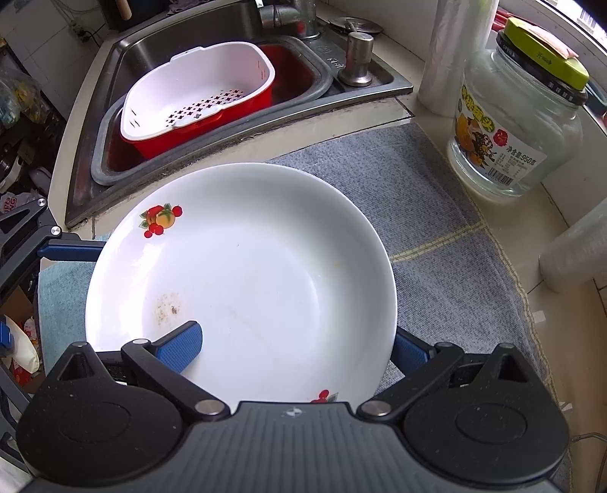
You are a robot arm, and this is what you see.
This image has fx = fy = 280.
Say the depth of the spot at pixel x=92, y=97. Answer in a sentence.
Measured from the camera, the spot at pixel x=92, y=97 is 0.350 metres away.
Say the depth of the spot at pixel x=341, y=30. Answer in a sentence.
Measured from the camera, the spot at pixel x=341, y=30 is 0.313 metres away.
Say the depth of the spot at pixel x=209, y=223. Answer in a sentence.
Measured from the camera, the spot at pixel x=209, y=223 is 0.161 metres away.
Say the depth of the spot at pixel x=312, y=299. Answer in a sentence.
Measured from the camera, the spot at pixel x=312, y=299 is 0.146 metres away.
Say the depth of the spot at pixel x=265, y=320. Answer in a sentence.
Measured from the camera, the spot at pixel x=265, y=320 is 0.146 metres away.
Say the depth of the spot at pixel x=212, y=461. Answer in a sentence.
Measured from the camera, the spot at pixel x=212, y=461 is 0.041 metres away.
